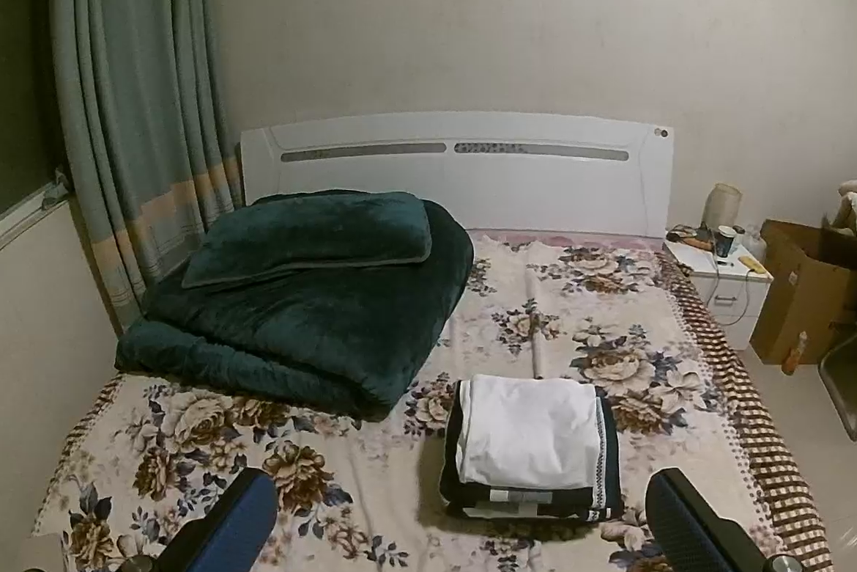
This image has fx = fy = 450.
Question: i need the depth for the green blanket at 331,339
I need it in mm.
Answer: 946 millimetres or so.

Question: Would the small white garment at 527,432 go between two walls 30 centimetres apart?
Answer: Yes

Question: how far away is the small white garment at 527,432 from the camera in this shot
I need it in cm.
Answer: About 70.0 centimetres.

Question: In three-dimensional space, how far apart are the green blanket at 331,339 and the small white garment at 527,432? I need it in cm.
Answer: Roughly 47.8 centimetres in a straight line.

